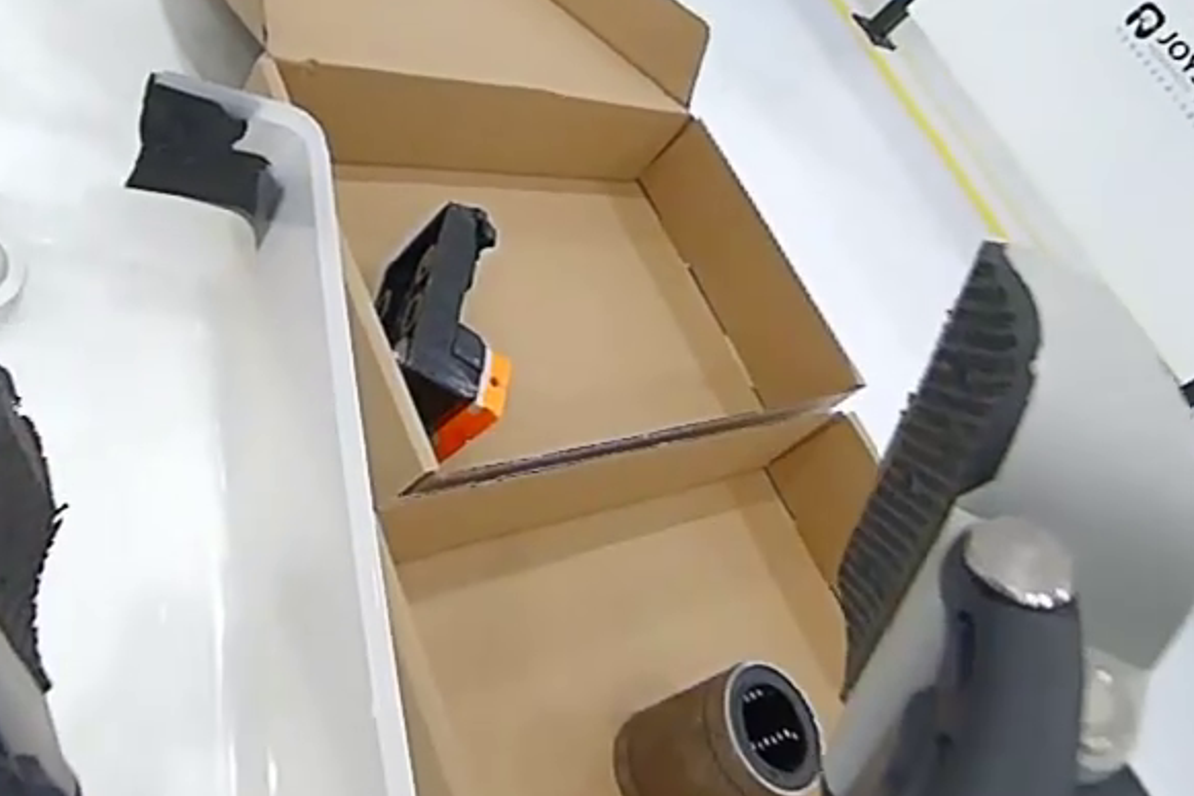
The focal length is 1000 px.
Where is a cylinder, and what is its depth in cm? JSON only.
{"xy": [718, 741], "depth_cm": 36.6}
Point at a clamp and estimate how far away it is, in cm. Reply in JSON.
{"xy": [446, 323], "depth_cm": 41.6}
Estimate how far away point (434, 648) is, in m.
0.394
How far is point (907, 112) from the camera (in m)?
2.800
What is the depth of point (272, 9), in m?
0.504
